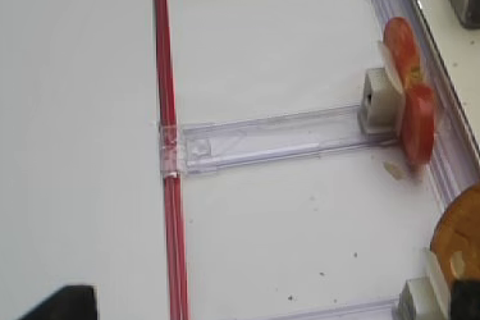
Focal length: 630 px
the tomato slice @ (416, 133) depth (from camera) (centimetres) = 35
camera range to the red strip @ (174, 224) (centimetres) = 38
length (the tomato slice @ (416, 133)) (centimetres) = 5
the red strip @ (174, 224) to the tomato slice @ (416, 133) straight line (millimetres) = 152
